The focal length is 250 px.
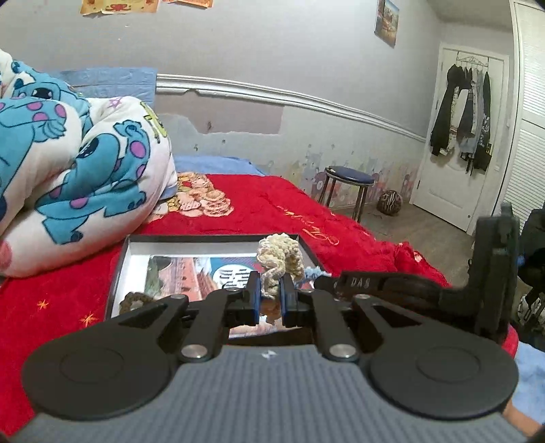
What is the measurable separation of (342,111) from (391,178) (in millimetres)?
1050

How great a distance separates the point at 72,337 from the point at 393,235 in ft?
6.742

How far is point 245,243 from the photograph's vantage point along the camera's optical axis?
0.451m

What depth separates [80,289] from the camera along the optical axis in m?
0.291

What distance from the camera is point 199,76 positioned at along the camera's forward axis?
1.038m

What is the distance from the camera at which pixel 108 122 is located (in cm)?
39.7

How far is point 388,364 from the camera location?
0.049m

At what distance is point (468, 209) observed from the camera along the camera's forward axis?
209.6 centimetres

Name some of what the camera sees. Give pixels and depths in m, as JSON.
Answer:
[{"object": "cream crocheted scrunchie", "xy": [281, 264], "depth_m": 0.144}, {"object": "red blanket", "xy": [259, 201], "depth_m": 0.685}, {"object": "bundled cartoon-print quilt", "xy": [84, 164], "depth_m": 0.335}, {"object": "brownish scrunchie", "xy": [136, 297], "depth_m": 0.294}, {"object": "shallow black-rimmed box", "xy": [117, 272], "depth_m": 0.310}]

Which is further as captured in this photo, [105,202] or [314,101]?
[314,101]

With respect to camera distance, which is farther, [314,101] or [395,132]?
[395,132]

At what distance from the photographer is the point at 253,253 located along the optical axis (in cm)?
45.6

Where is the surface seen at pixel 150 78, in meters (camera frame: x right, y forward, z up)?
(-0.528, 0.915, 0.609)

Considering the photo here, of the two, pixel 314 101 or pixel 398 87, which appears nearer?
pixel 314 101

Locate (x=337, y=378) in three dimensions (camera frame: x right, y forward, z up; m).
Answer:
(0.016, 0.048, -0.037)

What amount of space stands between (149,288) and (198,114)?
100.3 centimetres

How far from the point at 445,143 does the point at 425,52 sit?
0.996 m

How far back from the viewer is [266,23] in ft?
3.477
